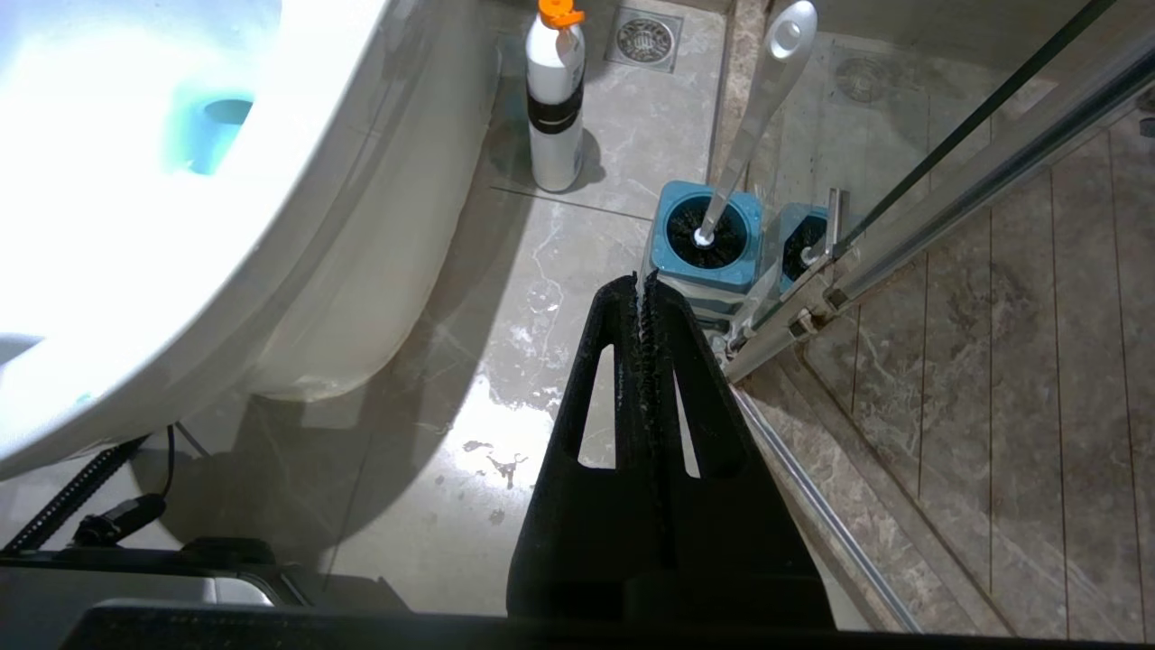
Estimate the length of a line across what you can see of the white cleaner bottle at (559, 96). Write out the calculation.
Actual size ≈ 5.8 cm
Edges: (527, 96), (583, 96)
Size in the image = 583 - 527 = 56 px
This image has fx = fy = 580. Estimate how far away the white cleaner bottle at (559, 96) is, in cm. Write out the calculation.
Depth = focal length × actual size / size in the image = 580 × 5.8 / 56 = 60.1 cm
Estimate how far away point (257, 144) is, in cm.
31.1
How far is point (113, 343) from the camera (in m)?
0.272
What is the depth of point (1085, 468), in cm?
66.7
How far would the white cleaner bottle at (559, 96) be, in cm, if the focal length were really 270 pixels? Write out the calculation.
Depth = focal length × actual size / size in the image = 270 × 5.8 / 56 = 28.0 cm
